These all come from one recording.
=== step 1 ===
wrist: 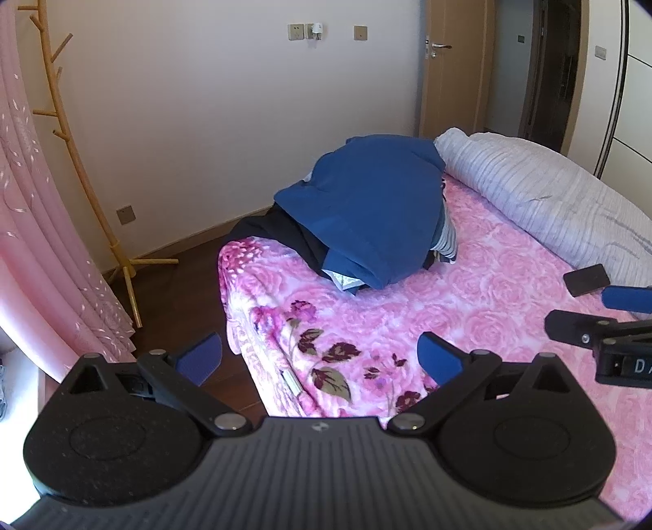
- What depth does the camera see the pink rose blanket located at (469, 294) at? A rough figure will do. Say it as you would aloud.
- Twenty-four inches
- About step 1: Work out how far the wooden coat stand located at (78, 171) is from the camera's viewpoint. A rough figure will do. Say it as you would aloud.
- Thirty-two inches
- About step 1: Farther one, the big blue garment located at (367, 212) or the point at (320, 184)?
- The point at (320, 184)
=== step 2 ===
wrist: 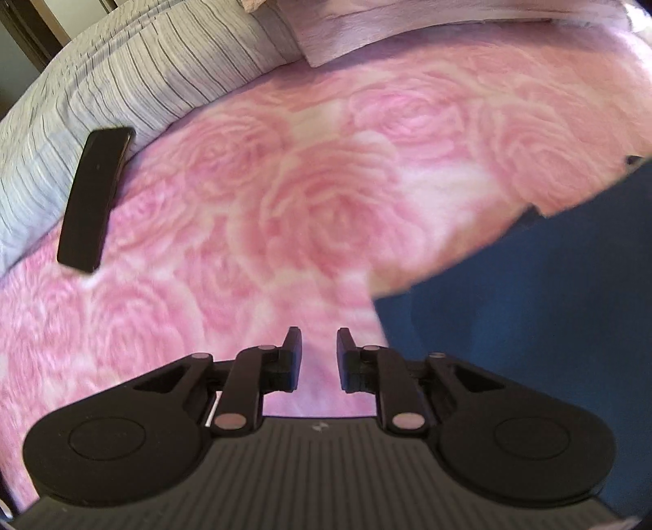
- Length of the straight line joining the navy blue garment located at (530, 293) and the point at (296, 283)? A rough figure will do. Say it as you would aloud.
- Six inches
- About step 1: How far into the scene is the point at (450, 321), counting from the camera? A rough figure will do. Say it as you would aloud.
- Twenty-two inches
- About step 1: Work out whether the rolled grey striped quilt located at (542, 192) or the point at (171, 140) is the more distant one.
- The point at (171, 140)
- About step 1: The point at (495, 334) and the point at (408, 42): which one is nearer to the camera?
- The point at (495, 334)
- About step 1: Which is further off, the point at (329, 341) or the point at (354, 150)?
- The point at (354, 150)
